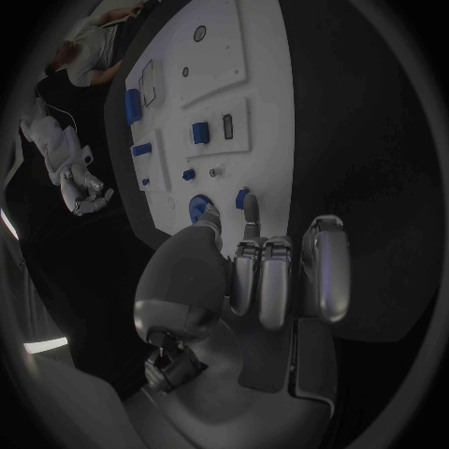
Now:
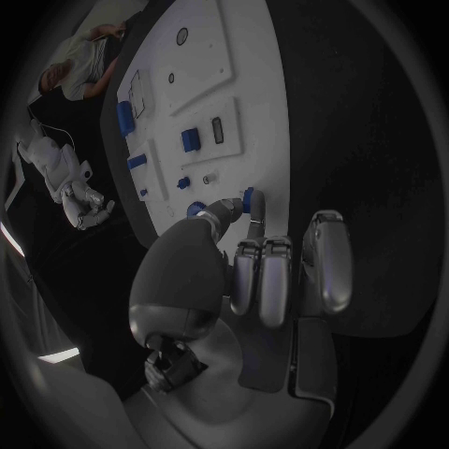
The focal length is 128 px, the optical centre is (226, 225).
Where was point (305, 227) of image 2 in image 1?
[304, 225]
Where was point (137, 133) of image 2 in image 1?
[143, 122]
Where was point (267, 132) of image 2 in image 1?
[275, 133]
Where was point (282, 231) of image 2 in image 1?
[281, 230]
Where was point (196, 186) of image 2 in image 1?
[201, 179]
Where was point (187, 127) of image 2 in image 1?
[197, 120]
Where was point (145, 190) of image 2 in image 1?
[147, 179]
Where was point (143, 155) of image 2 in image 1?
[148, 144]
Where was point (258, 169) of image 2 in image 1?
[263, 167]
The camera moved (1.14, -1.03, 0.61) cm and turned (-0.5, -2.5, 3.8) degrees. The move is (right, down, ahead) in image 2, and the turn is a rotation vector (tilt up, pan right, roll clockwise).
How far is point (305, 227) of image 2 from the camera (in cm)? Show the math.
Same point in image 1: (304, 225)
Lens distortion: too large to triangulate
Estimated depth ≈ 13.9 cm
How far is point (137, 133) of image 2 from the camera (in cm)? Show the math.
Same point in image 1: (143, 122)
Lens distortion: too large to triangulate
Estimated depth ≈ 22.7 cm
